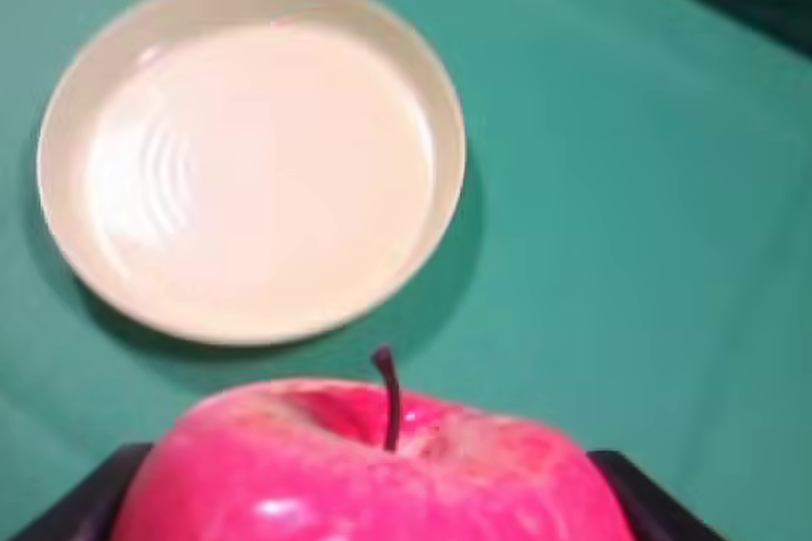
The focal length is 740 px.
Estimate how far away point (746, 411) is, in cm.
30.2
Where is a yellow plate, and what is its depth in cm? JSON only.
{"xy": [254, 158], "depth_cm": 33.7}
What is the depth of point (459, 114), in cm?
33.2
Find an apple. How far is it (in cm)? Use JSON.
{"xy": [375, 538], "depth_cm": 7.3}
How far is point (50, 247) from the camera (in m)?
0.320
